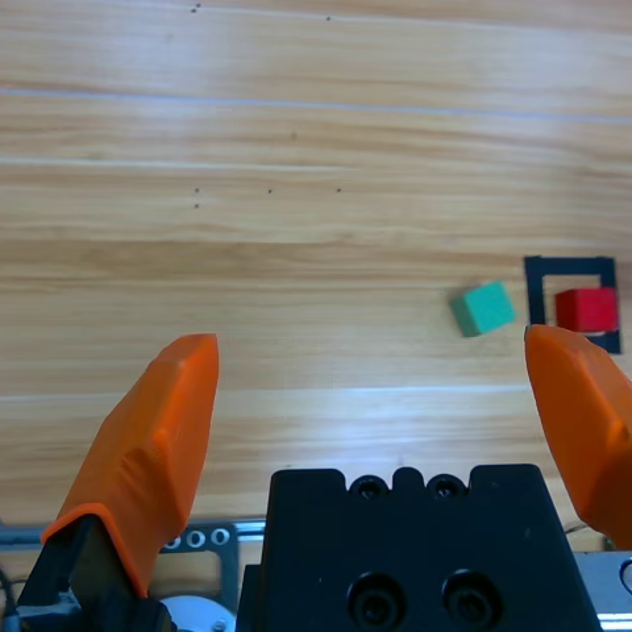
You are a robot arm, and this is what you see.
**Does the green cube surpass 4.1 centimeters in width? Return a boolean.**
true

**Could you estimate how far the green cube is from the camera in centimeters? Just the number.**
47.2

